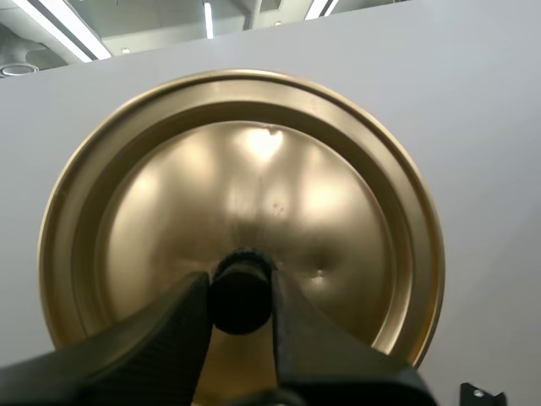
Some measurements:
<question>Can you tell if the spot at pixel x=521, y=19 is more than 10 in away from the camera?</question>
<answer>yes</answer>
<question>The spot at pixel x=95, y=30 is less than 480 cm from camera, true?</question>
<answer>yes</answer>
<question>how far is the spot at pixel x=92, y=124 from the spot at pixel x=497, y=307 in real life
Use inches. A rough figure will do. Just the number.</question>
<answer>25</answer>
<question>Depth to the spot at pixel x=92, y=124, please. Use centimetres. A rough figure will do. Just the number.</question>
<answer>40</answer>
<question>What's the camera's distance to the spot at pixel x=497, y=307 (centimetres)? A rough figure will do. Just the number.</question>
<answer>50</answer>
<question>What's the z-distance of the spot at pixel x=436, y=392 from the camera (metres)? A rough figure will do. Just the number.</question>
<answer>0.49</answer>
